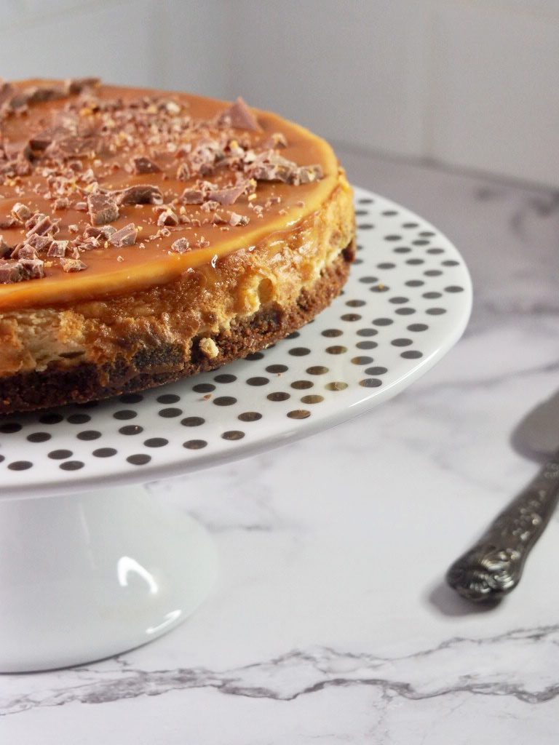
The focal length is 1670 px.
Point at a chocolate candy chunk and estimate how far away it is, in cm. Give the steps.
Pixel: (272, 167)
Endpoints: (248, 164), (297, 171)
Size in pixels = sqrt((297 - 248)^2 + (171 - 164)^2) = 49 px
Actual size ≈ 1.9 cm
Distance from the camera = focal length * actual size / size in pixels = 1670 * 1.9 / 49 = 64.8 cm
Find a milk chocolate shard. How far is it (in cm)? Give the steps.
Pixel: (240, 117)
Endpoints: (225, 110), (261, 128)
Size in pixels = sqrt((261 - 225)^2 + (128 - 110)^2) = 40 px
Actual size ≈ 1.8 cm
Distance from the camera = focal length * actual size / size in pixels = 1670 * 1.8 / 40 = 75.2 cm
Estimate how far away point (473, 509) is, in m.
0.738
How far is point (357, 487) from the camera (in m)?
0.757
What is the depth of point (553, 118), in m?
0.962
